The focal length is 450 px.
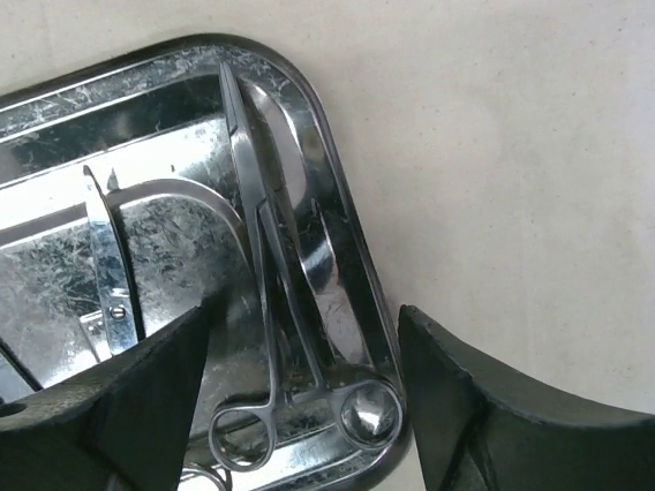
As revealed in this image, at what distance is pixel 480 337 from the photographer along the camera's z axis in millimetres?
165

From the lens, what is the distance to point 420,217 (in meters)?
0.153

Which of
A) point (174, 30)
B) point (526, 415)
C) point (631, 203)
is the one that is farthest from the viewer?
point (631, 203)

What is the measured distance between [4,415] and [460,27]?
0.496ft

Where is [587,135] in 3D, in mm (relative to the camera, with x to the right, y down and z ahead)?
(89, -38, 152)

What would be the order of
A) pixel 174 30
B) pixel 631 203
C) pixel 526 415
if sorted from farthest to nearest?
pixel 631 203, pixel 174 30, pixel 526 415

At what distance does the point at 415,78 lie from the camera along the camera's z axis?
0.143 metres

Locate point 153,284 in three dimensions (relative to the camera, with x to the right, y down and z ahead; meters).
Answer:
(-0.058, 0.013, 0.150)

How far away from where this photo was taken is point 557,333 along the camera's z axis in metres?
0.168

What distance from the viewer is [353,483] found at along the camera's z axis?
172mm

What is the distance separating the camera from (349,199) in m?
0.146

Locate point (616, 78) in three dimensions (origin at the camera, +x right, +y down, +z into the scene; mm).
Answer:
(97, -56, 148)

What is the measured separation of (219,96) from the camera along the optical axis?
0.138 meters

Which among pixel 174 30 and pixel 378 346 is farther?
pixel 378 346

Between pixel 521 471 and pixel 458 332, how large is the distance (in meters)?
0.106

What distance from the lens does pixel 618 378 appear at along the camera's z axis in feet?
0.572

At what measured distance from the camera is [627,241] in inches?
6.37

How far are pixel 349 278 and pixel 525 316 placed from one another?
0.223ft

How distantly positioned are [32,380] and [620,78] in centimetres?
22.5

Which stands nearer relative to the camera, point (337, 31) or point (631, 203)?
point (337, 31)

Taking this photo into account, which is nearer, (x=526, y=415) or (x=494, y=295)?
(x=526, y=415)

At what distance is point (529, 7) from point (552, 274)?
0.299 ft

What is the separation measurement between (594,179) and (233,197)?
0.409ft
